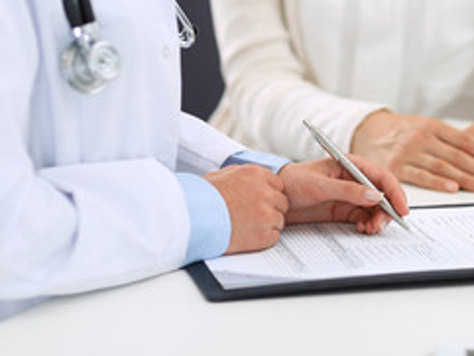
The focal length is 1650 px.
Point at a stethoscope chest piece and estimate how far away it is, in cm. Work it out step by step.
Location: (89, 61)
Edges: (87, 24), (93, 93)
Span in the image = √((93 - 87)² + (93 - 24)²) = 69 px
Real span ≈ 5.0 cm
Depth = focal length · real span / span in the image = 1650 · 5.0 / 69 = 119.6 cm
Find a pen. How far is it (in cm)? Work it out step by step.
Location: (353, 170)
Edges: (303, 120), (408, 229)
Span in the image = √((408 - 303)² + (229 - 120)²) = 151 px
Real span ≈ 12.2 cm
Depth = focal length · real span / span in the image = 1650 · 12.2 / 151 = 133.3 cm
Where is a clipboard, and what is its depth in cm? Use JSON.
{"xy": [394, 280], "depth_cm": 124.1}
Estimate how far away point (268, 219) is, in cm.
130.1
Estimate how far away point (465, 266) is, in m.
1.265
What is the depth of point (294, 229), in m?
1.363
